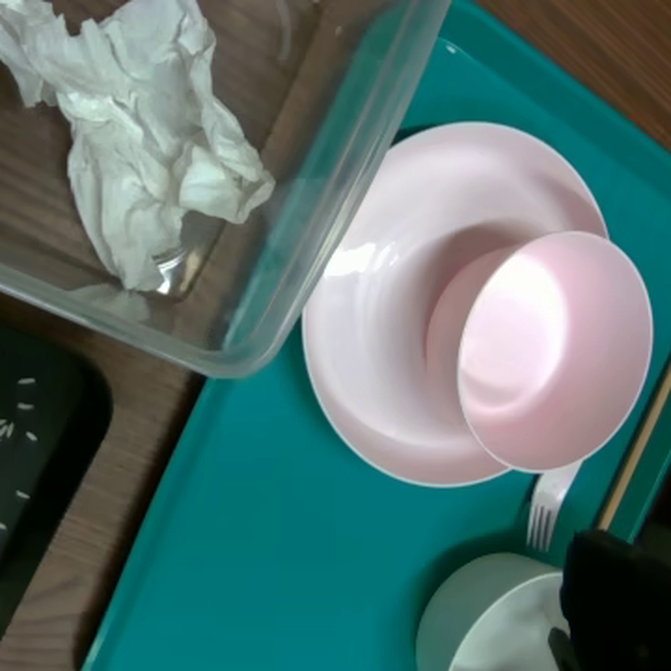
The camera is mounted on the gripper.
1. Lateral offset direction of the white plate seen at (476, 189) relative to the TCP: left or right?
right
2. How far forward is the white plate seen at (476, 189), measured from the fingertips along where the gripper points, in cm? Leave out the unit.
24.8
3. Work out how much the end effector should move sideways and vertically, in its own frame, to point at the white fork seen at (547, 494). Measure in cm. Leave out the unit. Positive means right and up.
(+16.2, -17.3)
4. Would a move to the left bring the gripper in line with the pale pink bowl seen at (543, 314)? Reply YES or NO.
NO
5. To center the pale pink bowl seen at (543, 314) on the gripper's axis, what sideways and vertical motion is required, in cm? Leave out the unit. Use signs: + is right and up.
(+15.0, -6.6)
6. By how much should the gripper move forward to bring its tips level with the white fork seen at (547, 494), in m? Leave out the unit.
0.214
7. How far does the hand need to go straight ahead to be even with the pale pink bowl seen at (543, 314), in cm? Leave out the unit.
24.3
